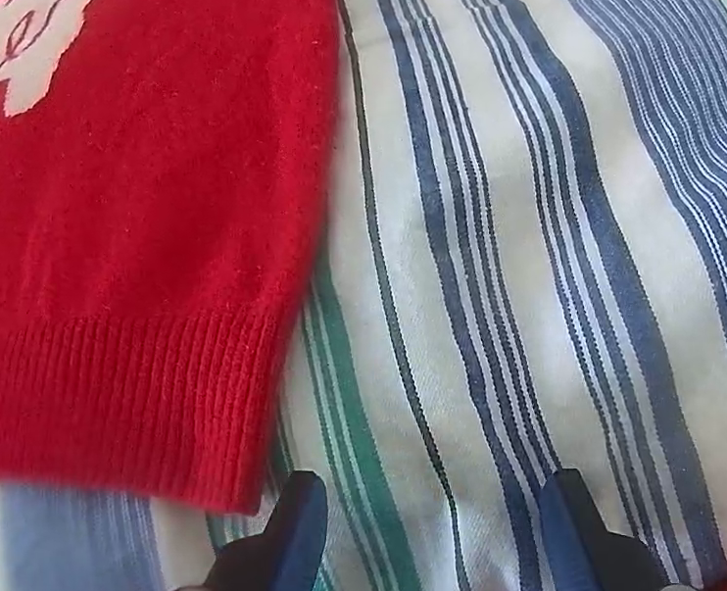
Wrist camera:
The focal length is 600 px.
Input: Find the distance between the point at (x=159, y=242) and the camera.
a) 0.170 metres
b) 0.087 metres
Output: a)
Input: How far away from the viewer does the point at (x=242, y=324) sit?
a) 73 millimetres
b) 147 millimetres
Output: b)
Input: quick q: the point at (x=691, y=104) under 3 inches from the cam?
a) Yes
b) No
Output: b)
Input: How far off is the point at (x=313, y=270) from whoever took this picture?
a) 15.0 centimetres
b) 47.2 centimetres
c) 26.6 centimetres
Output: a)
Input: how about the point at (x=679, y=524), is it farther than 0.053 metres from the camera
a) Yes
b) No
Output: a)
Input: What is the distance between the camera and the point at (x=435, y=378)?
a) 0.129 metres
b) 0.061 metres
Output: a)
